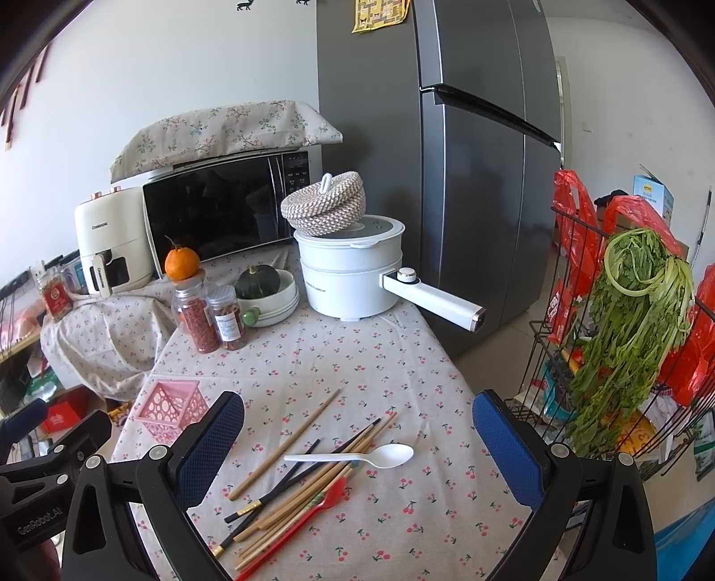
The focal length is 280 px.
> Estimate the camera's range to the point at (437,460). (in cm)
32.2 centimetres.
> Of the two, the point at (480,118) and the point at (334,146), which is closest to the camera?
The point at (480,118).
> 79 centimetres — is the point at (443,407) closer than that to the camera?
Yes.
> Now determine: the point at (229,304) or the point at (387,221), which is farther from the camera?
The point at (387,221).
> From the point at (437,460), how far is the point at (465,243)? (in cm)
49.2 centimetres.
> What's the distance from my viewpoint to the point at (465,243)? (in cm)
61.5 centimetres.
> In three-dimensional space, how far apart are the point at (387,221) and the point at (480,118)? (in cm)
34.1 centimetres.
